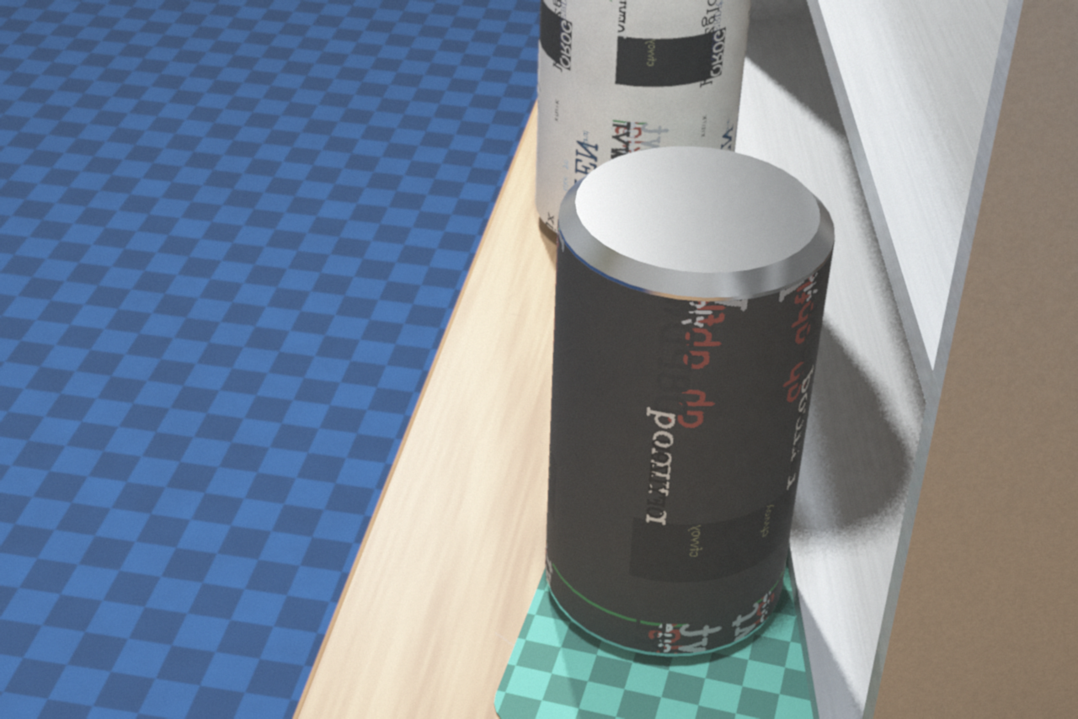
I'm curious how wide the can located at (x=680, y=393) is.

Best guess: 6.4 cm.

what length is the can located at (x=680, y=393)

Roughly 13.2 cm at its longest.

